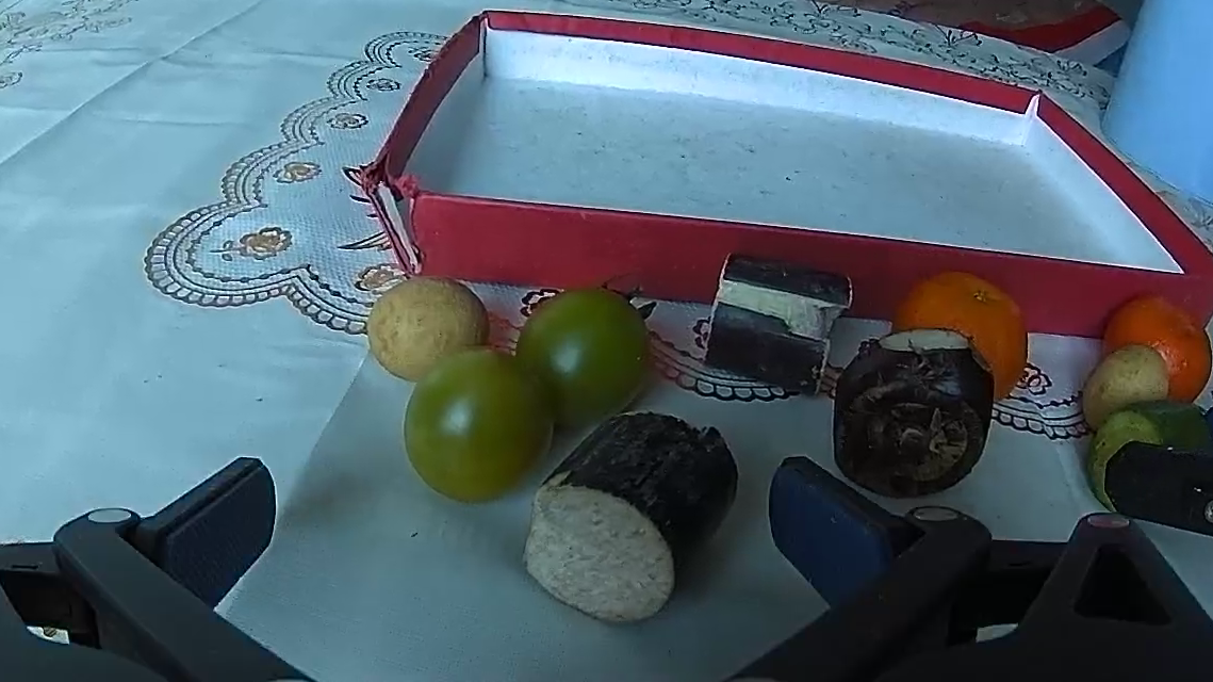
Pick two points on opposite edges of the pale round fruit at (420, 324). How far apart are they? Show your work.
Actual size ≈ 3.0 cm
Edge pixels: (371, 351), (475, 295)
Apparent size = √((475 - 371)² + (351 - 295)²) = 118 px
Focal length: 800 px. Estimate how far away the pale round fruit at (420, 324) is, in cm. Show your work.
Depth = focal length · actual size / apparent size = 800 · 3.0 / 118 = 20.3 cm
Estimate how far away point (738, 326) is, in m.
0.20
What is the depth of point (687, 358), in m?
0.22
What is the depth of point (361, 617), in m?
0.15
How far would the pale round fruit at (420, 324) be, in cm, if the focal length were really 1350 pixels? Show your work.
Depth = focal length · actual size / apparent size = 1350 · 3.0 / 118 = 34.3 cm
